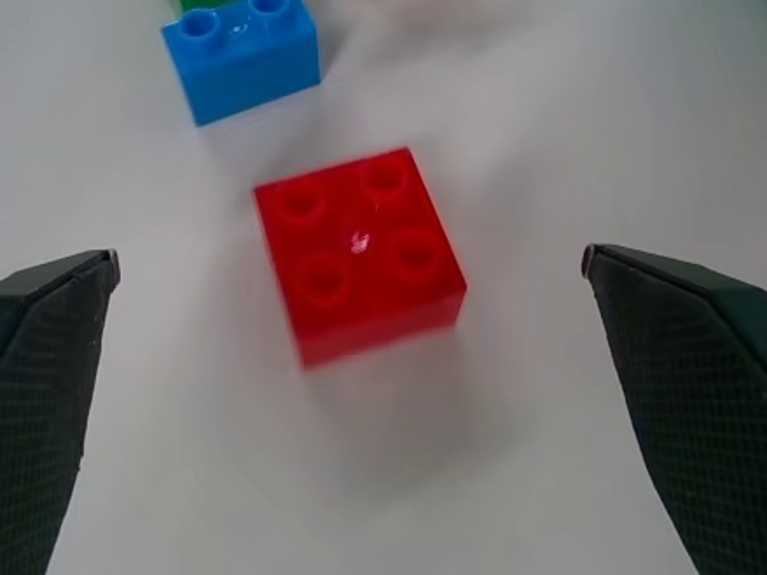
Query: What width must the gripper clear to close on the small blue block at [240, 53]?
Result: About 32 millimetres, judging by the image.
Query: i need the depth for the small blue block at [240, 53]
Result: 153 millimetres.
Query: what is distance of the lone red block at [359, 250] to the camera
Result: 124 millimetres from the camera.
